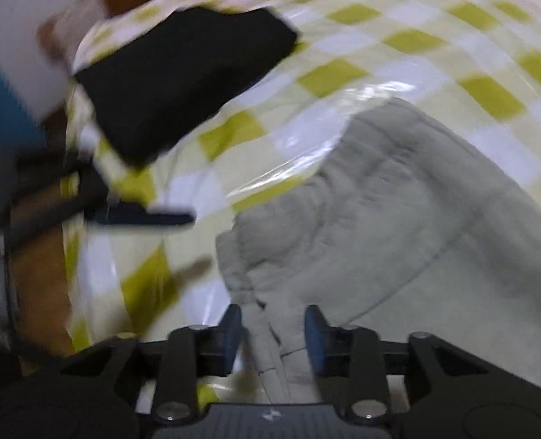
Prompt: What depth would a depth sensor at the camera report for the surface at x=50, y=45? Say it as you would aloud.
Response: One hundred three centimetres

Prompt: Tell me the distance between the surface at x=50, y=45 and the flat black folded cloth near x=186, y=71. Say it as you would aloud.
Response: One hundred twenty-seven centimetres

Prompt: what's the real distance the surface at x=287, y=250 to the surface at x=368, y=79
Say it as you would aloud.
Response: Sixteen centimetres

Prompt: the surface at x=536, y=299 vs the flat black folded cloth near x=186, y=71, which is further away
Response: The flat black folded cloth near x=186, y=71

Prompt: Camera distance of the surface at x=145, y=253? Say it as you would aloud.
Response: Twenty centimetres

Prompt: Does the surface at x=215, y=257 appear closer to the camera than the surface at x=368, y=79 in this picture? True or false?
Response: True

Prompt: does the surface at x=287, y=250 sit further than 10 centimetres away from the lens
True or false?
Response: True

